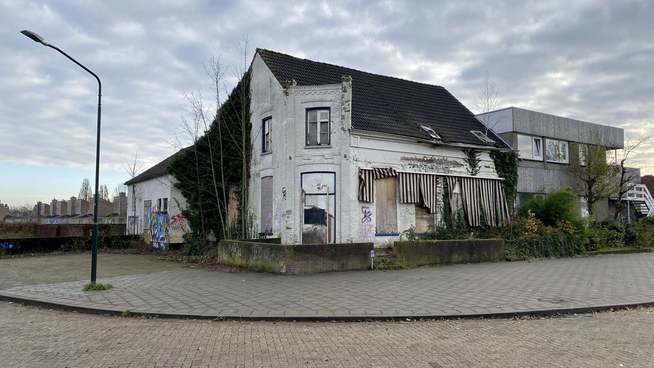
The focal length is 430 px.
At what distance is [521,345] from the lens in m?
5.91

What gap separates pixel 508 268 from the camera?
13.9 m

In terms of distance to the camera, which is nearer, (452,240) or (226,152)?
(452,240)

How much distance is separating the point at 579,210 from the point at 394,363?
18.4 metres

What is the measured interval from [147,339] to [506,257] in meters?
13.9

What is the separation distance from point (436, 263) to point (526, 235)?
537cm

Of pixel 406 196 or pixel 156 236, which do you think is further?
pixel 156 236

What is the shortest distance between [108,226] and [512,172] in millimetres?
24262

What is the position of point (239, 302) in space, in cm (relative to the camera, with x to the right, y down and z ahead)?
(-174, 235, 845)

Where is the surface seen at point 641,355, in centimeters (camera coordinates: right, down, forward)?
(398, 217, 540)

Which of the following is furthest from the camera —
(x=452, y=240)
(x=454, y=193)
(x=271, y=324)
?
(x=454, y=193)

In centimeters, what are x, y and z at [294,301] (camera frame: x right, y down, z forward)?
(-65, 236, 855)

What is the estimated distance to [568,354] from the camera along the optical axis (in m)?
5.46

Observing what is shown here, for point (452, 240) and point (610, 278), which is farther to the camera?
point (452, 240)

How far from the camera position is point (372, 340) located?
6098 millimetres

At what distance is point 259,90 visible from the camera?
1925 cm

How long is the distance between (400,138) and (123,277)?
1129 cm

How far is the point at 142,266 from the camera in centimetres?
1554

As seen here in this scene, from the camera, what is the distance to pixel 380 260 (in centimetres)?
1358

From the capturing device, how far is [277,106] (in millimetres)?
17516

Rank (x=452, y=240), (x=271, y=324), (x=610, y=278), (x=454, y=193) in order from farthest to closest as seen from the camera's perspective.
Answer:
1. (x=454, y=193)
2. (x=452, y=240)
3. (x=610, y=278)
4. (x=271, y=324)

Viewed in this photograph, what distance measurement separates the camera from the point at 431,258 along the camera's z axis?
14359 millimetres

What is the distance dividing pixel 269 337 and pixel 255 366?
4.46 feet
